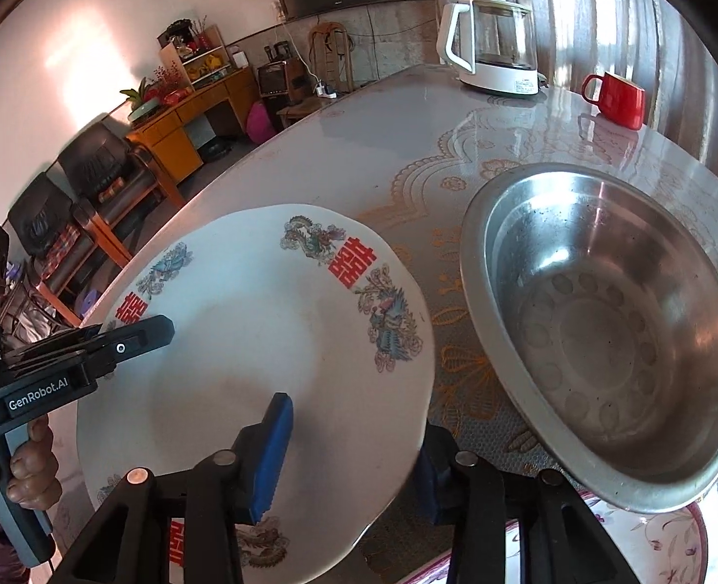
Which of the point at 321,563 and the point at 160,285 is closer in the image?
the point at 321,563

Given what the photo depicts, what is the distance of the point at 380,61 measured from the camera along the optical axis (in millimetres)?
1581

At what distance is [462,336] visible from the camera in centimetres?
14.5

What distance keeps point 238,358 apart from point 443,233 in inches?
5.79

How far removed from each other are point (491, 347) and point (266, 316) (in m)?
0.12

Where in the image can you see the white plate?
(253,370)

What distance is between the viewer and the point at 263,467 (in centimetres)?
7.1

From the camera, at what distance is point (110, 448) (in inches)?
4.28

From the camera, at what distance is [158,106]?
1.75 metres

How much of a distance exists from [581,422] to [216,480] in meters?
0.14

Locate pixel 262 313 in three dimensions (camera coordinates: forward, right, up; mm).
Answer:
(160, -53, -11)

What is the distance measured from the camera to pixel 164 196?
224.7cm

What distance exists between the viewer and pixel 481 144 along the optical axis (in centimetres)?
26.4

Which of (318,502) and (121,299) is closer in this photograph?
(318,502)

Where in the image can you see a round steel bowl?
[610,331]

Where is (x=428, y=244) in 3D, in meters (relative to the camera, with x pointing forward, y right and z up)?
(0.187, 0.044, 0.031)

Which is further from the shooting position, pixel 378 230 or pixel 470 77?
pixel 470 77

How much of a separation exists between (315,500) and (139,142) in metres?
2.71

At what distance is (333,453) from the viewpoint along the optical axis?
3.89 inches
